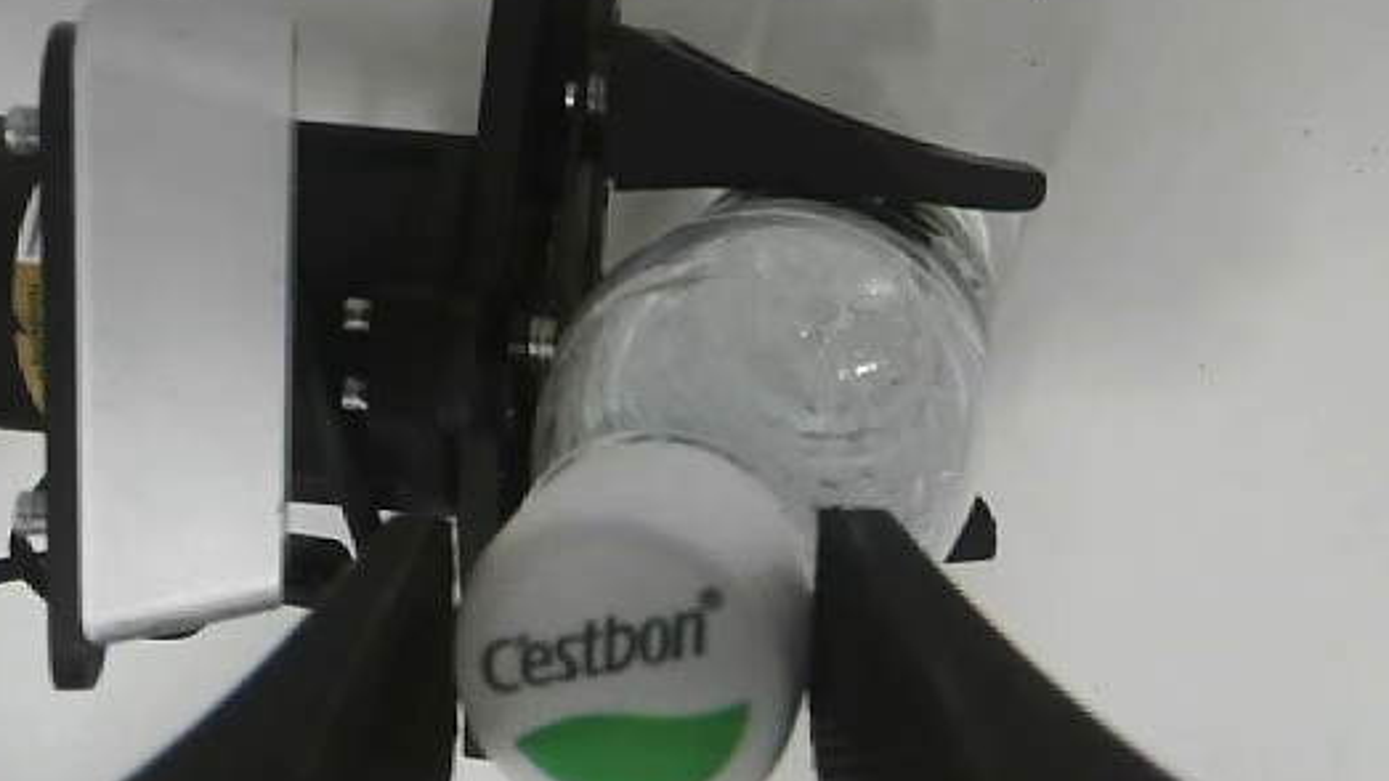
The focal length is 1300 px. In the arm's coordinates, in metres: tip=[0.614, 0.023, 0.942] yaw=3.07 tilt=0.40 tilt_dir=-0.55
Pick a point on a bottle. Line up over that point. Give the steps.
Bottle: at (771, 370)
Going straight down, the gripper lands at: (639, 608)
Error right in the image ≈ 0.001 m
Error up in the image ≈ 0.011 m
Image right, in the arm's axes = (cos(yaw), sin(yaw)) = (cos(3.07), sin(3.07)) = (-0.997, 0.072)
Image up, in the arm's axes = (-sin(yaw), cos(yaw)) = (-0.072, -0.997)
Move = error right × image right + error up × image up = 0.001 × (-0.997, 0.072) + 0.011 × (-0.072, -0.997) = (-0.002, -0.011) m
New position = tip + move = (0.614, 0.023) + (-0.002, -0.011) = (0.612, 0.012) m
Length of the move = √((-0.002)² + (-0.011)²) = 0.011 m
Lined up before the move (within 0.02 m)? 0.011 < 0.02, so yes
